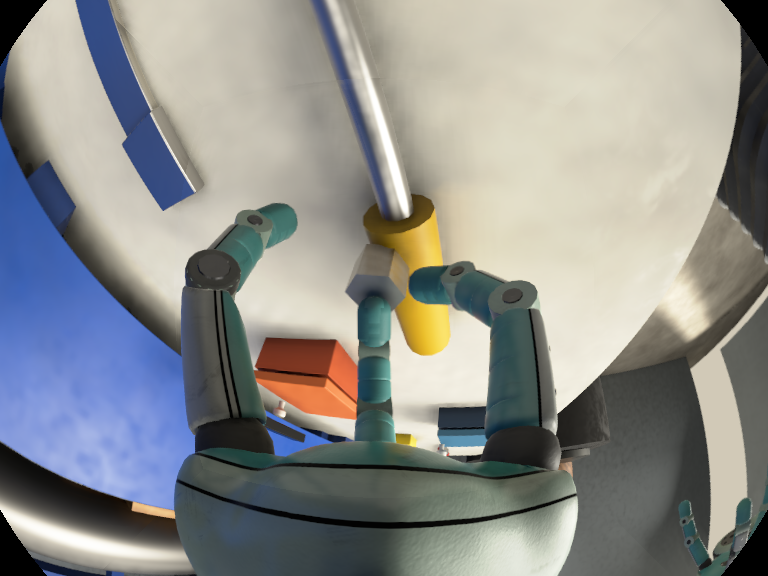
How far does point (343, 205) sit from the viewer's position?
0.180m

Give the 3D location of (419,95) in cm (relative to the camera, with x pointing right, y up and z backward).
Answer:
(1.9, 10.3, -11.6)

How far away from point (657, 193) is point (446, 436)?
51.2cm

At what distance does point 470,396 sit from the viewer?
1.447 ft

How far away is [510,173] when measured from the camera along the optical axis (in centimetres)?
14.2

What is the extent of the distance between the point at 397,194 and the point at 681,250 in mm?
281

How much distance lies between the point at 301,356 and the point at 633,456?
10.851 feet

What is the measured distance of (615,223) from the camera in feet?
0.481

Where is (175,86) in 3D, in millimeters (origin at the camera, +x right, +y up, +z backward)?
(-145, 140, -107)

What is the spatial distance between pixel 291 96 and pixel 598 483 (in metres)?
3.207

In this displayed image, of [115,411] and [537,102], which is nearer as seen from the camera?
[537,102]

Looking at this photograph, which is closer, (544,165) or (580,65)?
(580,65)

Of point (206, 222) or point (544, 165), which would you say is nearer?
point (544, 165)

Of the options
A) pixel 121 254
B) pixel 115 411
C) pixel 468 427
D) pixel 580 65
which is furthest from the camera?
pixel 468 427

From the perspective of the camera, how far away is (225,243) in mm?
78

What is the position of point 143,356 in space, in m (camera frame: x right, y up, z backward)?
(-0.371, -0.106, -0.284)

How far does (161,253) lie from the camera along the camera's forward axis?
0.815ft

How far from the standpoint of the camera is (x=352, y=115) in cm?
10.7

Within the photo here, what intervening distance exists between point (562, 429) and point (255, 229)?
4.790 feet

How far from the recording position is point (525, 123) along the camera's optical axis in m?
0.116

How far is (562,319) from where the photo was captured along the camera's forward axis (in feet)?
0.793

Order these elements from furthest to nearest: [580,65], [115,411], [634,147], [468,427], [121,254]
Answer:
[468,427], [121,254], [115,411], [634,147], [580,65]
